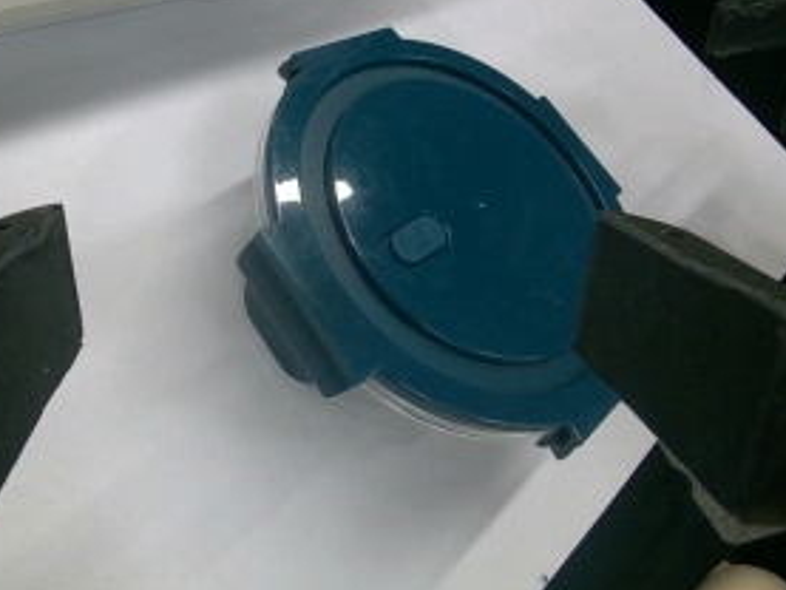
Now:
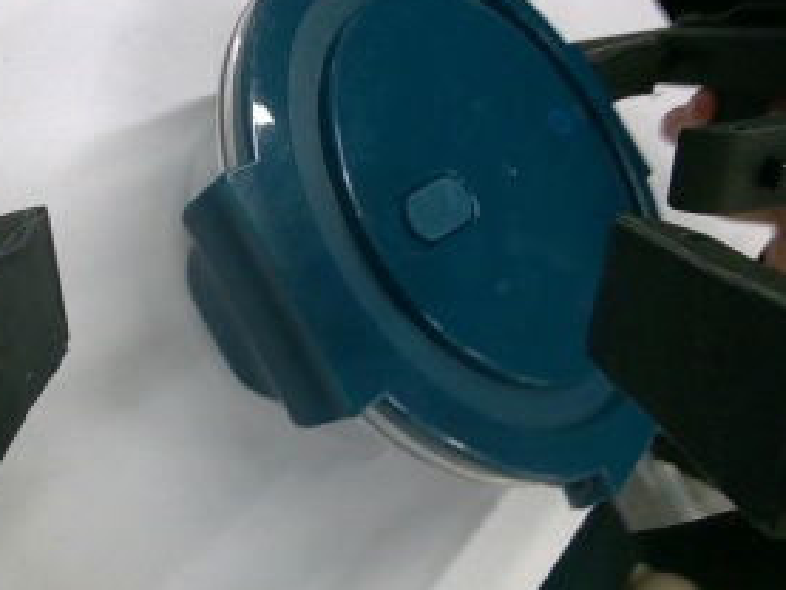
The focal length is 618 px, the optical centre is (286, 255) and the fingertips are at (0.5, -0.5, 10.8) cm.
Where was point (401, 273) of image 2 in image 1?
[390, 287]
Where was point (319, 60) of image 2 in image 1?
[323, 145]
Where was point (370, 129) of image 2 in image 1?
[362, 188]
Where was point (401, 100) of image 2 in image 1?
[386, 164]
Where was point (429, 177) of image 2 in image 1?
[411, 217]
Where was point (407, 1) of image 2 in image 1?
[391, 89]
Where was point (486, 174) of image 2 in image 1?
[458, 209]
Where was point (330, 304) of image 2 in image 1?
[338, 311]
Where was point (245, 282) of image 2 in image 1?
[280, 301]
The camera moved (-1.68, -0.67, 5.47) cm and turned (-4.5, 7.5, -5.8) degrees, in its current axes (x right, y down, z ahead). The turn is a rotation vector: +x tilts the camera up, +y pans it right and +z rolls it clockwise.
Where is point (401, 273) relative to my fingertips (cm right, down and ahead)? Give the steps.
In image 1: (390, 287)
Lens distortion: small
Without the rotation = (390, 287) rotated by (4.5, -7.5, 5.8) degrees = (307, 244)
Shift in x = 307 − 401 = -94 px
Pixels from centre = 307 − 286 = 21 px
Depth = (focal length × move right − pixels from centre × move ahead) ÷ shift = (618 × (-1.68) − 21 × 5.47) ÷ (-94) = (-1038.24 − 114.87) ÷ (-94) = -1153.11 ÷ (-94) = 12.3 cm
Right of the camera = (x − centre x) × depth ÷ focal length = (401 − 286) × 12.3 ÷ 618 = 2.3 cm
Down from the camera = (y − centre y) × depth ÷ focal length = (273 − 255) × 12.3 ÷ 618 = 0.4 cm
From the fingertips = (right, down, depth) − fingertips = (2.3, 0.4, 12.3) − (0.5, -0.5, 10.8) = (1.8, 0.9, 1.5) cm
Would the fingertips close on that exact spot? maybe
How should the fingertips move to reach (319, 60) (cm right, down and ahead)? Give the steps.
In image 1: (323, 145)
Lens distortion: small
Without the rotation = (323, 145) rotated by (4.5, -7.5, 5.8) degrees = (256, 94)
Shift in x = 256 − 319 = -63 px
Pixels from centre = 256 − 286 = -30 px
Depth = (focal length × move right − pixels from centre × move ahead) ÷ shift = (618 × (-1.68) − (-30) × 5.47) ÷ (-63) = (-1038.24 − (-164.1)) ÷ (-63) = -874.14 ÷ (-63) = 13.9 cm
Right of the camera = (x − centre x) × depth ÷ focal length = (319 − 286) × 13.9 ÷ 618 = 0.7 cm
Down from the camera = (y − centre y) × depth ÷ focal length = (60 − 255) × 13.9 ÷ 618 = -4.4 cm
From the fingertips = (right, down, depth) − fingertips = (0.7, -4.4, 13.9) − (0.5, -0.5, 10.8) = (0.2, -3.9, 3.1) cm
Would the fingertips close on that exact spot? no
